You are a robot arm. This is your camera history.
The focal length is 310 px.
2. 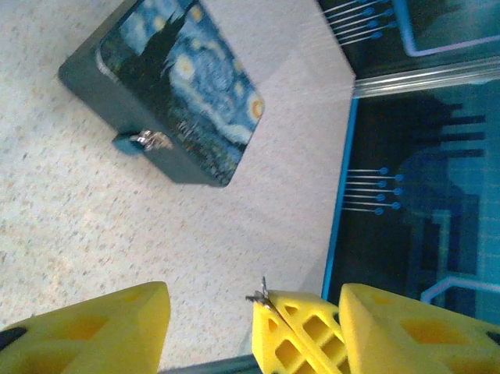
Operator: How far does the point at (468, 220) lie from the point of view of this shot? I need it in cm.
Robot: 65.6 cm
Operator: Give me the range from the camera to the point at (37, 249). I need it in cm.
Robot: 25.0 cm
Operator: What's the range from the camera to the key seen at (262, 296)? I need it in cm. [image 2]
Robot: 16.4 cm
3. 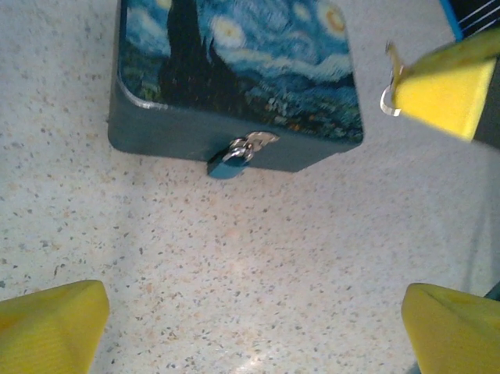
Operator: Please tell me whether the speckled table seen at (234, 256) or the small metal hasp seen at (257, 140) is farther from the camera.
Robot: The speckled table
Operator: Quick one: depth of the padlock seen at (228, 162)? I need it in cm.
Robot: 22.0 cm
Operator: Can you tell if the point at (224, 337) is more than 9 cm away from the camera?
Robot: Yep
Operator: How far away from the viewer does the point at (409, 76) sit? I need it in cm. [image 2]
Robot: 80.5 cm
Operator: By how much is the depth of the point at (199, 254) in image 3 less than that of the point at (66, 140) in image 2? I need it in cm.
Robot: 4.5 cm
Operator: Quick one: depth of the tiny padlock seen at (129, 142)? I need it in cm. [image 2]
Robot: 28.5 cm
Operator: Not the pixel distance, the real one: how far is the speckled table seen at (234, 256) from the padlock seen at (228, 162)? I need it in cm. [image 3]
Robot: 7.2 cm
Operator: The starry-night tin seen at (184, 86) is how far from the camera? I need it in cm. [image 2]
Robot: 27.2 cm
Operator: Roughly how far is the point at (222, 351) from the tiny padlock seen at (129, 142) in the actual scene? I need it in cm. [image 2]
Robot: 33.0 cm
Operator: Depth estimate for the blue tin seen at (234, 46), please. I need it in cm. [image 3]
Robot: 18.6 cm
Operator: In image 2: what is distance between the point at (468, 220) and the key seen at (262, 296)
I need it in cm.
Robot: 68.0 cm
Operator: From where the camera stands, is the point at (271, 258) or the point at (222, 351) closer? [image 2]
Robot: The point at (222, 351)
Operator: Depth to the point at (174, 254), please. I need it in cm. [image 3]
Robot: 21.0 cm
